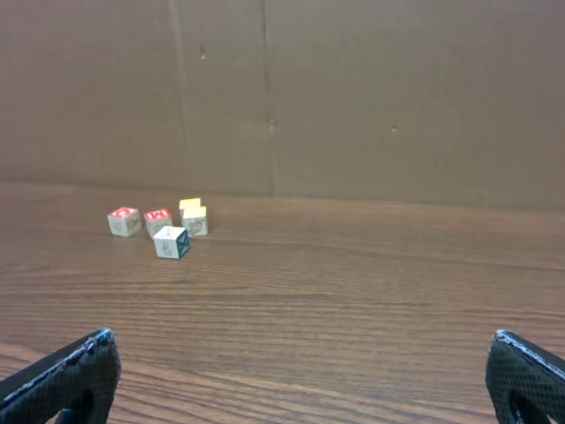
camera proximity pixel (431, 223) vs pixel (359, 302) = Pixel (359, 302)
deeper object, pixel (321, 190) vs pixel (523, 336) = Pixel (321, 190)
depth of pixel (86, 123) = 68.8 centimeters
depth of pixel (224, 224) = 56.4 centimeters
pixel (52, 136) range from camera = 71.9 centimeters
